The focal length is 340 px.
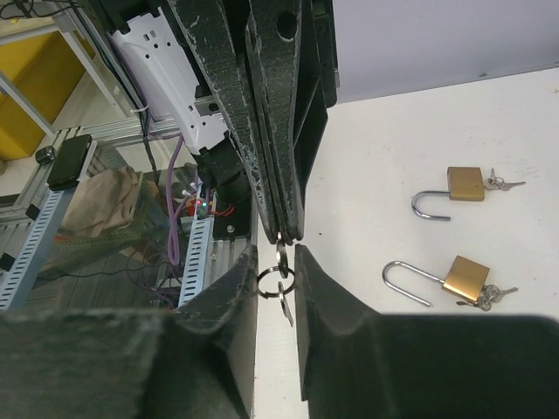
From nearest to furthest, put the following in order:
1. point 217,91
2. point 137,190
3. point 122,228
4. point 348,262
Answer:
point 217,91, point 348,262, point 122,228, point 137,190

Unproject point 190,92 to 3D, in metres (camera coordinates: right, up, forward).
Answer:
(-0.130, 0.174, 0.491)

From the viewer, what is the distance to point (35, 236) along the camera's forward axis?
2.310 ft

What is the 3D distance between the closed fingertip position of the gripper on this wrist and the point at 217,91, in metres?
0.070

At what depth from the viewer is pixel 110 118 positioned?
235.4cm

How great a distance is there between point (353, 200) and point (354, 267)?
0.132m

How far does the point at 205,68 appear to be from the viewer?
0.410 ft

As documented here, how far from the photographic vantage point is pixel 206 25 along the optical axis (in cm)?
12.0

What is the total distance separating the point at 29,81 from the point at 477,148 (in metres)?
2.732

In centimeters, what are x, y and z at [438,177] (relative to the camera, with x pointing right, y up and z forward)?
(28.0, 6.1, 59.9)

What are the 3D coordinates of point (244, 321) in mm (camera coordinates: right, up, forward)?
(-8, -24, 75)

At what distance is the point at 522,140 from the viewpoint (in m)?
0.612

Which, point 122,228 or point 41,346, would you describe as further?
point 122,228

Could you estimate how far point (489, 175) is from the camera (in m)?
0.580

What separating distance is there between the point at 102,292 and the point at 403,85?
3.022 ft

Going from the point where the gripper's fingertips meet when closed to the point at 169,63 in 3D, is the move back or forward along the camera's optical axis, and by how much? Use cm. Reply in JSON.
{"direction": "forward", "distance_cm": 31.5}

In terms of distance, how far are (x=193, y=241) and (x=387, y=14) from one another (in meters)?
0.606

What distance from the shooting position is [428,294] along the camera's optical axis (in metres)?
0.480

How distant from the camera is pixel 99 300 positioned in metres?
0.847

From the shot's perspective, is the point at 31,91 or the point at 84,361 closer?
the point at 84,361

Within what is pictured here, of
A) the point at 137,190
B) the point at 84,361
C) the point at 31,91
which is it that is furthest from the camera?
the point at 31,91

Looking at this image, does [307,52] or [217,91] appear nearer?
[217,91]

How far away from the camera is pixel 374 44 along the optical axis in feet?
2.459

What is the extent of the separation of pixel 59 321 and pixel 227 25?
0.382 feet

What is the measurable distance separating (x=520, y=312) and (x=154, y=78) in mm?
584

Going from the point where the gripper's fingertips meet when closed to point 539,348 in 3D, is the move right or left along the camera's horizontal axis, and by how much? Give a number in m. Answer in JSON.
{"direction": "right", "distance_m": 0.026}

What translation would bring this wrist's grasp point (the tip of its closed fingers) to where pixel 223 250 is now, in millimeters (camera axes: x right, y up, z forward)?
(-100, -49, 448)
